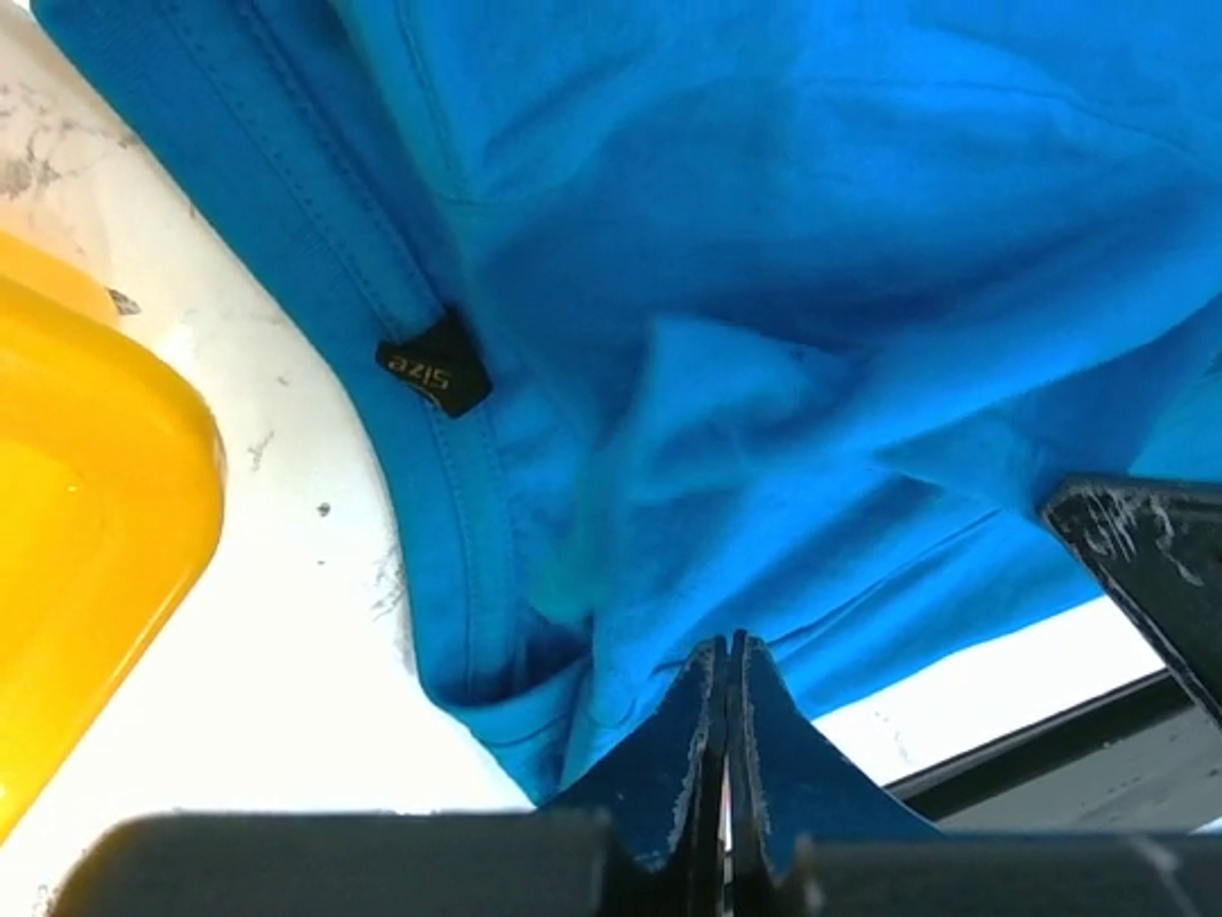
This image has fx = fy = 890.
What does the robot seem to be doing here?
Handling or folding a garment
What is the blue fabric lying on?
The blue fabric is lying on a white surface with dark marks.
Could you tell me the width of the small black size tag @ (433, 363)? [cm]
about 1.4 centimetres
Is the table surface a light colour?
Yes, it's whitish.
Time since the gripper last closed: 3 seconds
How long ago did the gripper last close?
3 seconds ago
